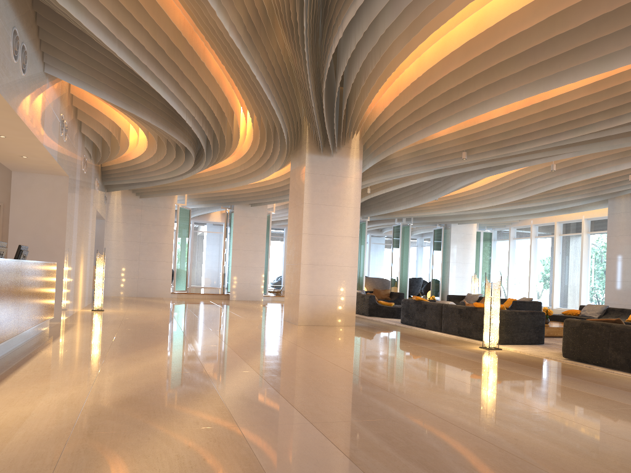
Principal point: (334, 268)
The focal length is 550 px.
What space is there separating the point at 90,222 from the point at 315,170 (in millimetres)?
6440

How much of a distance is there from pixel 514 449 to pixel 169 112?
27.6 feet

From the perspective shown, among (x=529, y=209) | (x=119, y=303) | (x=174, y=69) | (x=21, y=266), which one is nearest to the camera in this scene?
(x=21, y=266)

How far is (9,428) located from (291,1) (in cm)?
449

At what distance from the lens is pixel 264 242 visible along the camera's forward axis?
20623 millimetres

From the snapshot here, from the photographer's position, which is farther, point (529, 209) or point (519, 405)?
point (529, 209)

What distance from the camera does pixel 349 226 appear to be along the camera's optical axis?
11.5 meters

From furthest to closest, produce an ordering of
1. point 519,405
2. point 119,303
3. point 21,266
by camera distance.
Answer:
point 119,303, point 21,266, point 519,405

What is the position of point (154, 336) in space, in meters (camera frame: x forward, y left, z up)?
(8.21, 2.70, -1.03)

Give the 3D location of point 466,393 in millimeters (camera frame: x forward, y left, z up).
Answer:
(5026, -1212, -1152)

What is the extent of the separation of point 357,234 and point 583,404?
23.8 ft

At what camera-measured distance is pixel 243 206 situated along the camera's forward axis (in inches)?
801

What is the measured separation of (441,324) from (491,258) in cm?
1456

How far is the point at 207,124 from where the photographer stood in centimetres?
1031

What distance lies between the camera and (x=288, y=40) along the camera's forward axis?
6905 millimetres

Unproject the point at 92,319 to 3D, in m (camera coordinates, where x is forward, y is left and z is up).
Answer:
(10.45, 4.62, -0.98)

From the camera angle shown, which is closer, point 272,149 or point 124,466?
point 124,466

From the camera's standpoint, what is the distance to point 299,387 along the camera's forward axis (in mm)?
4935

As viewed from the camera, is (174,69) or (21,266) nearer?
(21,266)

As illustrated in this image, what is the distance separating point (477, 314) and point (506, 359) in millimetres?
2258

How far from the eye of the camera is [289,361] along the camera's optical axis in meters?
6.39

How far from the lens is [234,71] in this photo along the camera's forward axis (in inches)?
306

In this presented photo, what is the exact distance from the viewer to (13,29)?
548 cm
